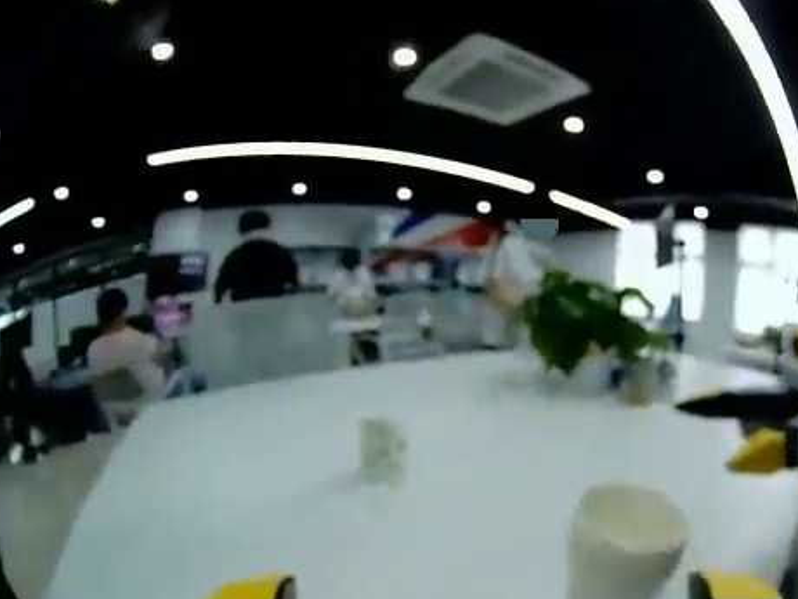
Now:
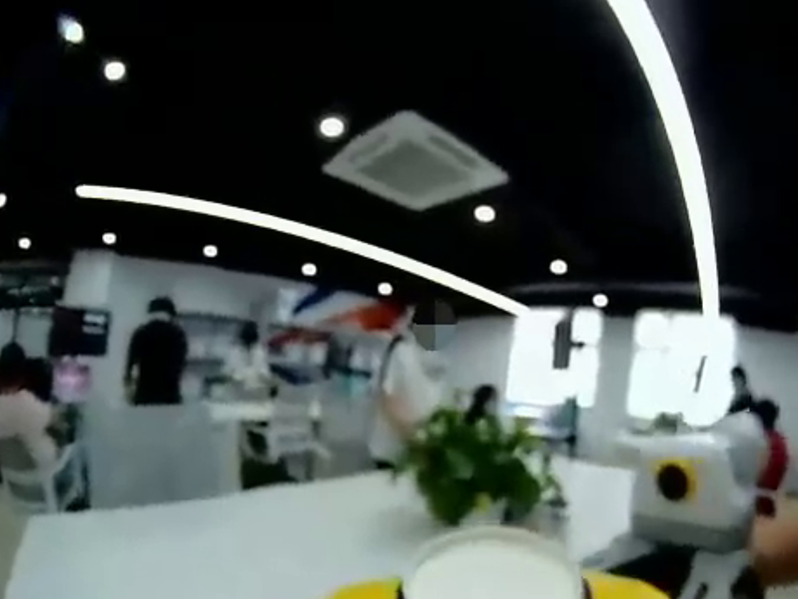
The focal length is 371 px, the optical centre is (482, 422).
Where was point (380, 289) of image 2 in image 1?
[479, 207]
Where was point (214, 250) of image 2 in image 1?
[303, 188]
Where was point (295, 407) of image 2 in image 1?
[404, 318]
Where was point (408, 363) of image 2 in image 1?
[515, 252]
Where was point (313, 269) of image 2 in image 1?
[408, 193]
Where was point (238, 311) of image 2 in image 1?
[336, 241]
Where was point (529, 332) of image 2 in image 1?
[632, 245]
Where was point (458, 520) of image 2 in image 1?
[571, 367]
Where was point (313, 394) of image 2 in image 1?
[420, 306]
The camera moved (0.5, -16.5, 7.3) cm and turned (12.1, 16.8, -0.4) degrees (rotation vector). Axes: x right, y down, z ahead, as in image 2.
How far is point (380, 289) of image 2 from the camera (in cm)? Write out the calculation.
In image 1: (479, 207)
Lens distortion: too large to triangulate
Estimated depth ~ 597.6 cm
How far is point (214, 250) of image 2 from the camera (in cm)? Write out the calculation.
In image 1: (303, 188)
Lens distortion: too large to triangulate
Estimated depth ~ 343.6 cm
